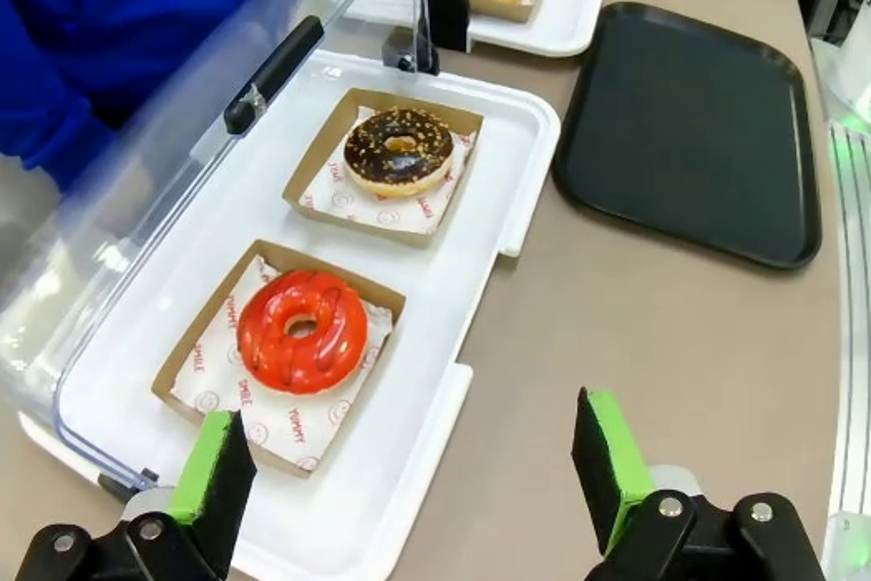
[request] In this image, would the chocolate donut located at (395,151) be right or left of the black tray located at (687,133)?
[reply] left
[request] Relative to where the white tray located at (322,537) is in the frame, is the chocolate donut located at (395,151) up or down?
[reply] up
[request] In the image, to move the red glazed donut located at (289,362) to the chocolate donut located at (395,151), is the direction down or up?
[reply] up
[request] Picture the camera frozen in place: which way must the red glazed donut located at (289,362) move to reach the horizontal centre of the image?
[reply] right
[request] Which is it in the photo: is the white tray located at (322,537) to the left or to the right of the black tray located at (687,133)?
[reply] left
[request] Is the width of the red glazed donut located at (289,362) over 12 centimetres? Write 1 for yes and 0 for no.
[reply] 0
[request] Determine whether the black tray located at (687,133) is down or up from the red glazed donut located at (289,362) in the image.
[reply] up
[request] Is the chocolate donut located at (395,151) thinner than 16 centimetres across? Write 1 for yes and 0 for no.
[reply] 1
